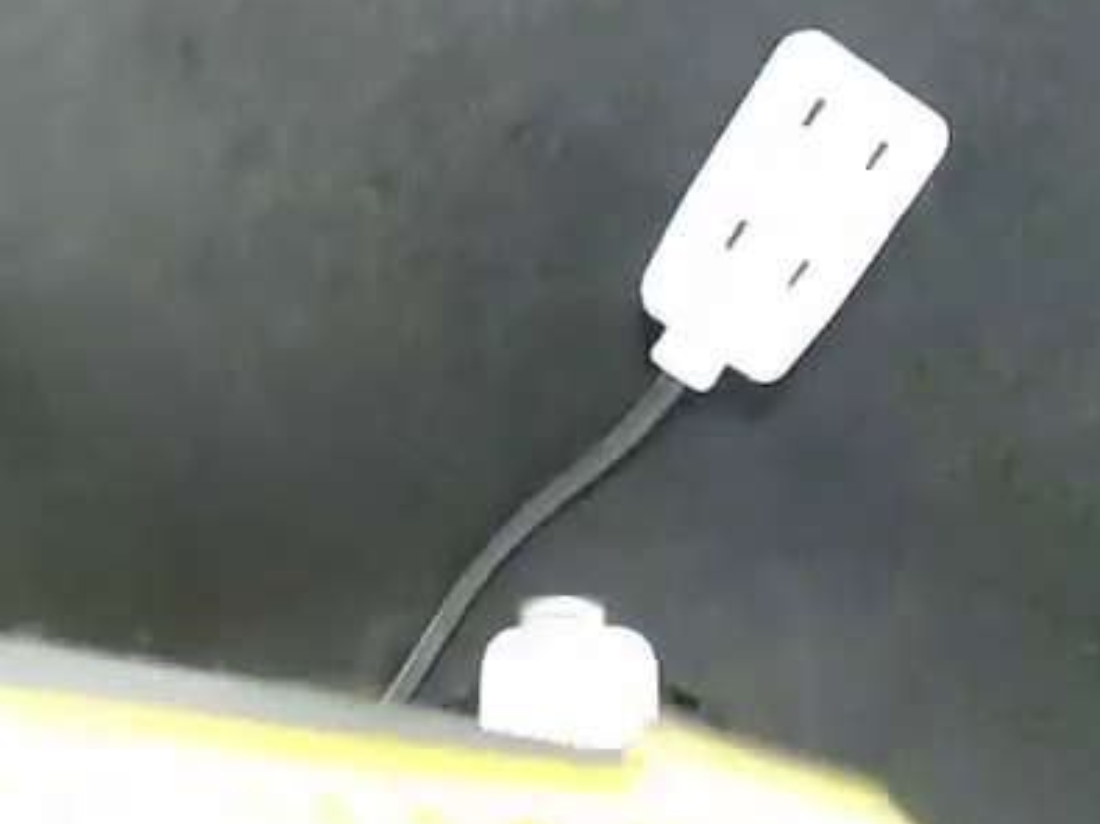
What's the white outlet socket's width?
Around 3.3 cm

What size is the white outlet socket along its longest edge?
Around 6.1 cm

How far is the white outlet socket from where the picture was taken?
Around 21.9 cm

